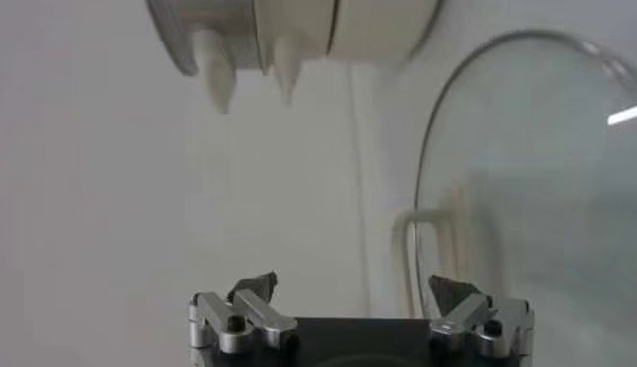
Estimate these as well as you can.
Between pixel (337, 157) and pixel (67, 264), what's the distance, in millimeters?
Somewhere around 464 mm.
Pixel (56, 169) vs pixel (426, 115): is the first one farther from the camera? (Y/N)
Y.
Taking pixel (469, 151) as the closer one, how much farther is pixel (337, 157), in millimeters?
By about 374 mm.
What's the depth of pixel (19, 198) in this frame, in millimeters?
About 638 mm.
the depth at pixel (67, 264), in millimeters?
That's 632 mm.
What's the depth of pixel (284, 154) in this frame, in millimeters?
663 mm from the camera.
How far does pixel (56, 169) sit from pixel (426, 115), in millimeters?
Approximately 595 mm.
